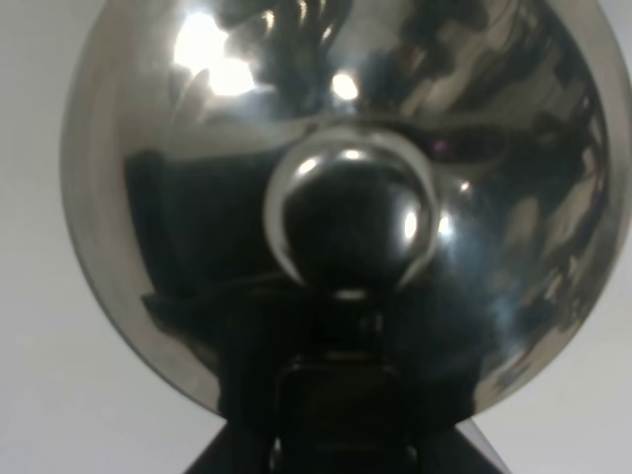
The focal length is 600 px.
Can you tell how far the point at (43, 454) is from the camera in mm? A rough figure will do. Tell me briefly.
277 mm, roughly.

Is the distance from the camera to the point at (19, 57) smaller than the distance from the camera to the point at (156, 404)?
yes

The point at (68, 302): more than 200 mm from the lens or not?
yes

Between the point at (523, 407) and the point at (50, 278), which is nearer the lens? Tell me briefly.
The point at (50, 278), it seems.

Guess how far the point at (61, 429) is from the lens. I need it in mm. A rough figure will do. Tell me briefly.
283 mm, roughly.

How long would a straight line from the point at (43, 454) to the point at (68, 302) be in mm? A rough figure will do. Tell me briefly.
70 mm

